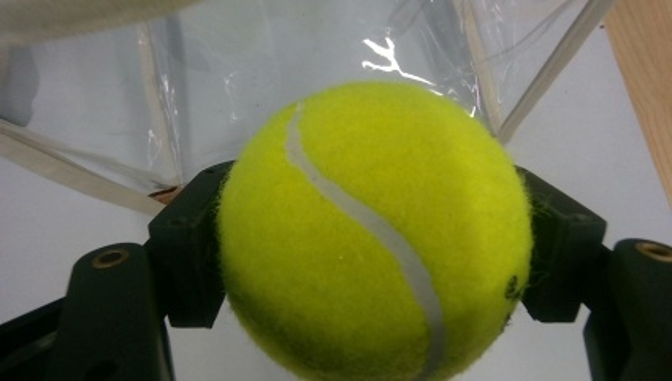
Depth reading at point column 176, row 361?
a: 44 inches
b: 21 inches
c: 10 inches
c

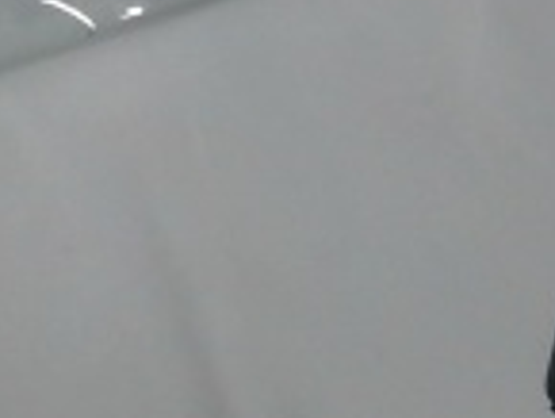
Depth reading at point column 315, row 396?
a: 1 inch
b: 8 inches
c: 2 inches
d: 4 inches
b

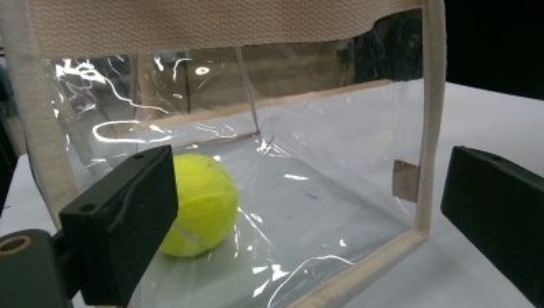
Depth reading at point column 480, row 181?
a: 5 inches
b: 10 inches
c: 3 inches
c

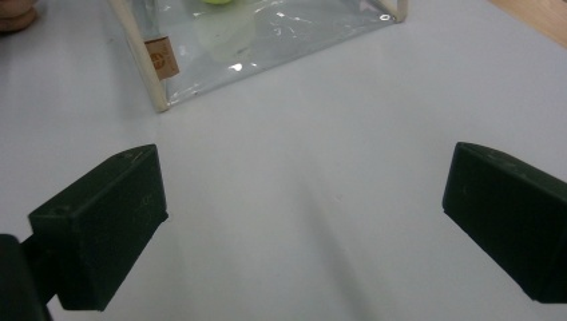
Depth reading at point column 249, row 150?
a: 4 inches
b: 9 inches
b

